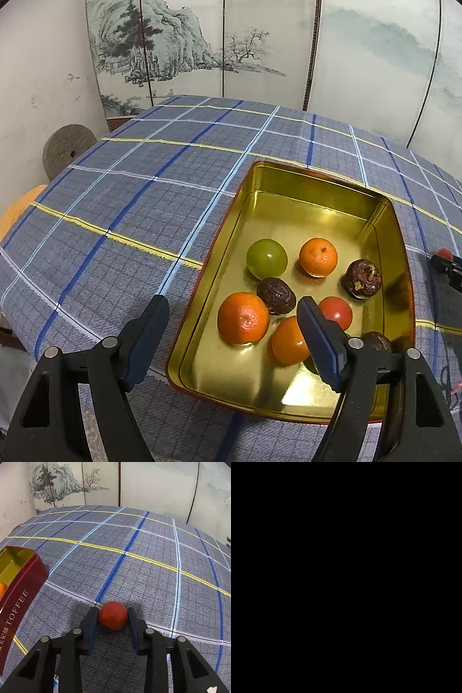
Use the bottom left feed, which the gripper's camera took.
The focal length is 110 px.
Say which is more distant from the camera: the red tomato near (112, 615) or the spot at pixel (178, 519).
the spot at pixel (178, 519)
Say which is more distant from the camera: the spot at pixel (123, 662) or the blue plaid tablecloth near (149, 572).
the blue plaid tablecloth near (149, 572)
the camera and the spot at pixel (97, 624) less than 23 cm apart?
yes
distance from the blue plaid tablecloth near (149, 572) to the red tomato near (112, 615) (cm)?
9.8 cm
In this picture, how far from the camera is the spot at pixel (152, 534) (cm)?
24.4 cm
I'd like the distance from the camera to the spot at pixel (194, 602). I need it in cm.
13.2 cm
